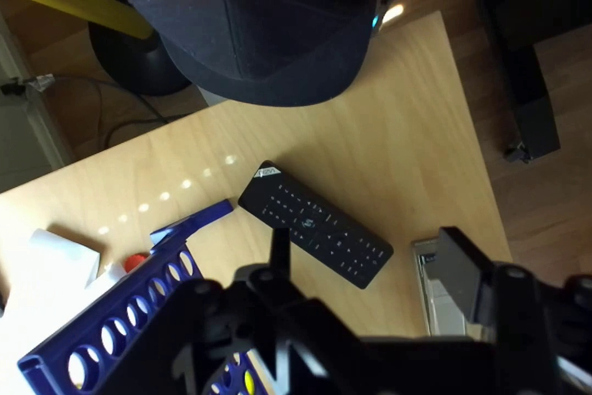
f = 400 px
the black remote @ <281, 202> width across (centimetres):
5
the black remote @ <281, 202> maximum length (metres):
0.16
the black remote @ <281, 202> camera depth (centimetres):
40
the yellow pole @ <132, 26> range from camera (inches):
39
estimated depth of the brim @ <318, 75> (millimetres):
355
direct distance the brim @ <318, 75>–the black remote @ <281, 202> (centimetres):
12
